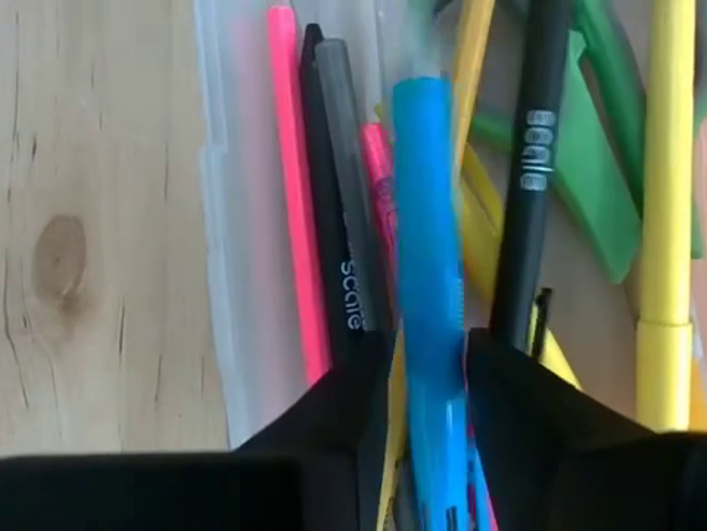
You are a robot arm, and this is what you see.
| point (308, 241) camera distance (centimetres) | 12.7 |
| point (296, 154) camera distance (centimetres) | 12.6 |
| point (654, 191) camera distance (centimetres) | 10.7 |
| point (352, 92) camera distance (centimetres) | 12.4 |
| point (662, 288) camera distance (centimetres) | 10.7 |
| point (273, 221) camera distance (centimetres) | 14.0 |
